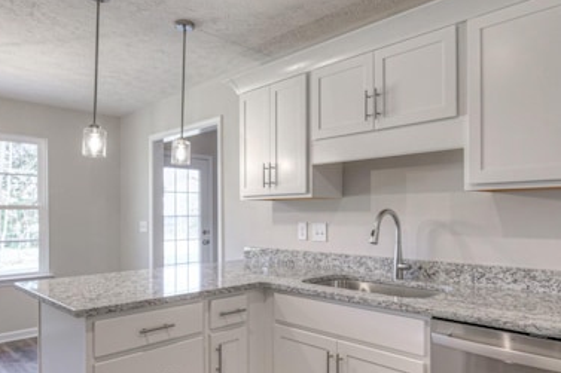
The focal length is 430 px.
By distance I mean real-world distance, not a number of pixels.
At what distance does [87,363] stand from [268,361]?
38.9 inches

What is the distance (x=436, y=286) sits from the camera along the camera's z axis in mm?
2170

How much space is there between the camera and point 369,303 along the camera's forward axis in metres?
1.85

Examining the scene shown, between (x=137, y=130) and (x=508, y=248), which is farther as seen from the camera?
(x=137, y=130)

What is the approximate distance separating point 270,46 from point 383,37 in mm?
1084

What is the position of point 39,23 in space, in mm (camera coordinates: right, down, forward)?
(-1438, -973, 2779)

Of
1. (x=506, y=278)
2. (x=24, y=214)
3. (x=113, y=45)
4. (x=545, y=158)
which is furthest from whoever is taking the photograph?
(x=24, y=214)

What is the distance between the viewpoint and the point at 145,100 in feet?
15.0

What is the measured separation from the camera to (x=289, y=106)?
2728 millimetres

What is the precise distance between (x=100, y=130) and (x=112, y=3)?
740 mm

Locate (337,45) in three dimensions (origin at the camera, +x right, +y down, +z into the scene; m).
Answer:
(0.33, -0.79, 2.47)

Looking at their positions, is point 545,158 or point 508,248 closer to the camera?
point 545,158

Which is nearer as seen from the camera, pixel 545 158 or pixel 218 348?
pixel 545 158

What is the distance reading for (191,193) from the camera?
18.5ft

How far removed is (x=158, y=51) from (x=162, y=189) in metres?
2.00

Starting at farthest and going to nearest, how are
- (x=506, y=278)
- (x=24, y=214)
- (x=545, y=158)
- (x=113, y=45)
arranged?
(x=24, y=214) → (x=113, y=45) → (x=506, y=278) → (x=545, y=158)

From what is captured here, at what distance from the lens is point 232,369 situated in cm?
221

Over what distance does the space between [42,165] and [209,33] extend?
114 inches

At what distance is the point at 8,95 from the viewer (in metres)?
4.47

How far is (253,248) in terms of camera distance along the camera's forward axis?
134 inches

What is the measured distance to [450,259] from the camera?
2.21 meters

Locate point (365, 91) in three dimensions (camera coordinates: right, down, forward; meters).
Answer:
(0.46, -0.50, 2.32)

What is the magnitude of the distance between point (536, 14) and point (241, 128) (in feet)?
6.25
